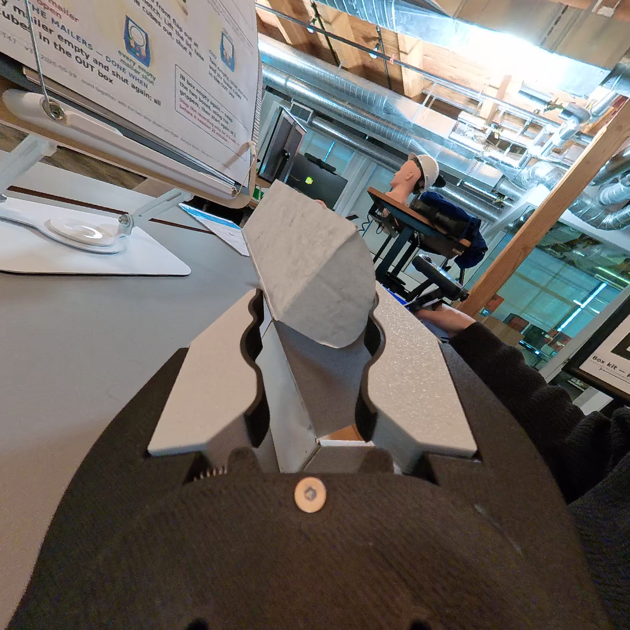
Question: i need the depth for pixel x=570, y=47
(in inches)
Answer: Around 70.8 inches.

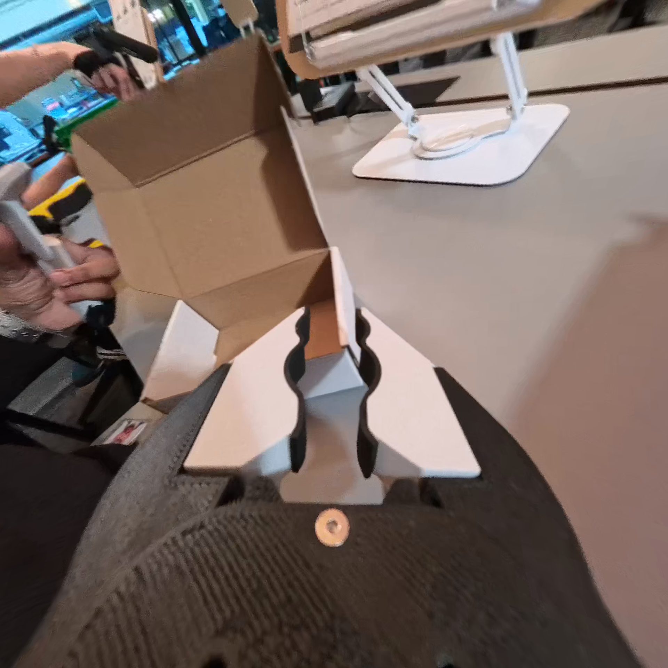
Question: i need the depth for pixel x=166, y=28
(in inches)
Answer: Around 153.2 inches.

